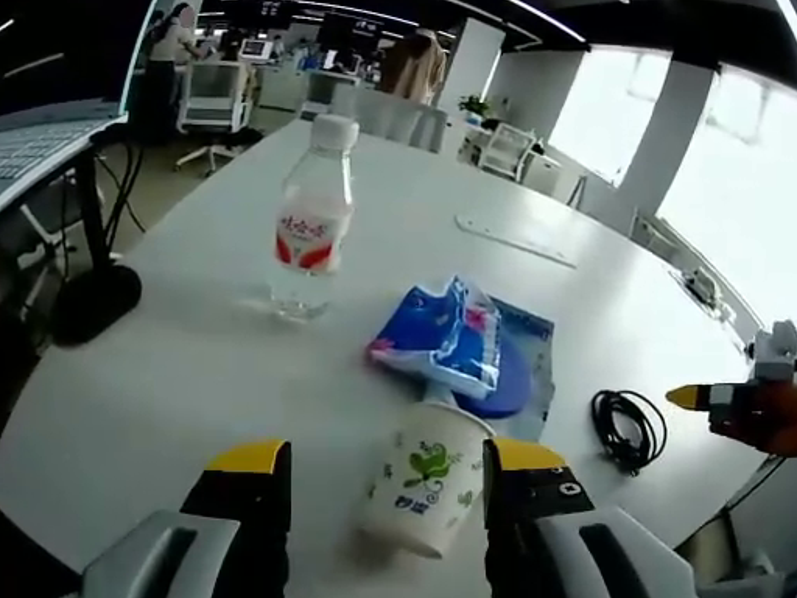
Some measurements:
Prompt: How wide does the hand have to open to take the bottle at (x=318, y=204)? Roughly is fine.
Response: Looks like 51 millimetres.

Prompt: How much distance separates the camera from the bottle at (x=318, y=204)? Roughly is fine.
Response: Around 215 millimetres.

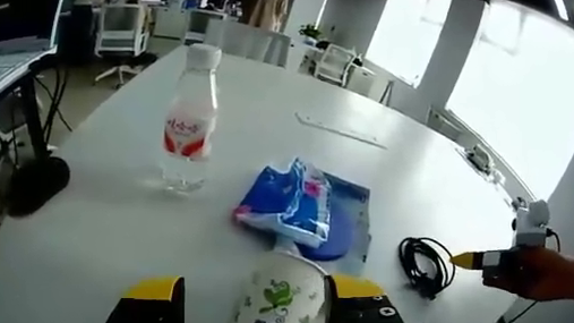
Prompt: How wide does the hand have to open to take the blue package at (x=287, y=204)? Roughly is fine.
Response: Looks like 103 millimetres.

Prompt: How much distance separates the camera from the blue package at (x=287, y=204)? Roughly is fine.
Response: Around 271 millimetres.

